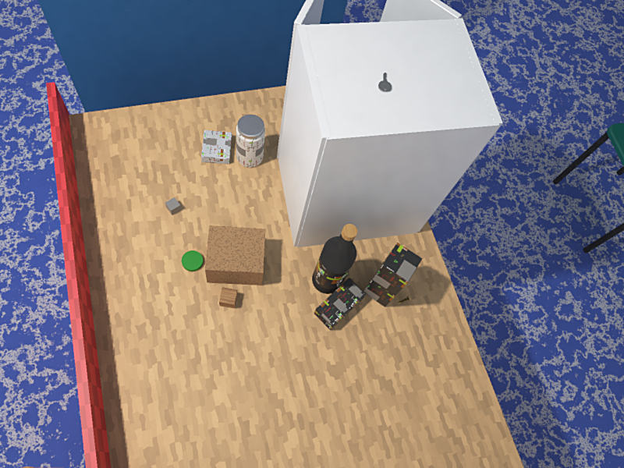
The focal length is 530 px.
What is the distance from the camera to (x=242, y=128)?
4.271 feet

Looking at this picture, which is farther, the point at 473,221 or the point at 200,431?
the point at 473,221

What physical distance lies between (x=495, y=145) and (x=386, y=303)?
1.738 metres

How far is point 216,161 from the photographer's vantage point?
1415mm

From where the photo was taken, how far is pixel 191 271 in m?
1.286

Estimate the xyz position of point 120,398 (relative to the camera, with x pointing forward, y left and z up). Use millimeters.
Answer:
(1153, 419, -361)

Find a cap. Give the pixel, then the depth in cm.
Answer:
(192, 260), 128.8 cm

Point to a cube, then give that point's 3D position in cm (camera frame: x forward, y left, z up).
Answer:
(228,297), at (123.9, 19.7, -15.0)

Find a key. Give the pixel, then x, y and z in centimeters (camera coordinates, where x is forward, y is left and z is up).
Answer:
(384, 84), at (97.0, -13.4, 27.5)

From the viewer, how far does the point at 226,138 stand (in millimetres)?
1427

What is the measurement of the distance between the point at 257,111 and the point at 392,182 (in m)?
0.572

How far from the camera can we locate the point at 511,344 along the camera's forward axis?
2293 millimetres

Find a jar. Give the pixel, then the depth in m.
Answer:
(249, 140), 1.311 m

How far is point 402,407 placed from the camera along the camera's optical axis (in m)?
1.224

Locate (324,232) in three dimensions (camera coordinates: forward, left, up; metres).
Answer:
(1.295, -0.032, 0.003)

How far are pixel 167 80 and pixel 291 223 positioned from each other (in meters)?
0.832

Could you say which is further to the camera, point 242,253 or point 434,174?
point 242,253

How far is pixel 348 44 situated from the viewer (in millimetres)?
1002

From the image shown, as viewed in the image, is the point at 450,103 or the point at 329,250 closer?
the point at 450,103

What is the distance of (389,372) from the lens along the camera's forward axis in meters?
1.254

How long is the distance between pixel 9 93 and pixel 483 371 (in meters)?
2.407
